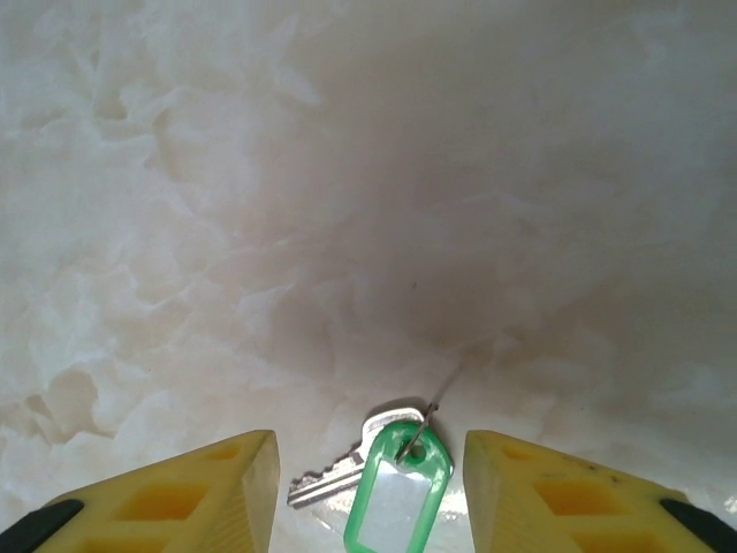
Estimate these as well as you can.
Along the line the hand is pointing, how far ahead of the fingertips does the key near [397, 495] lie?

0.7in.

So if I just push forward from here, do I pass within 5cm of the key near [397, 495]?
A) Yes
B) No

A)

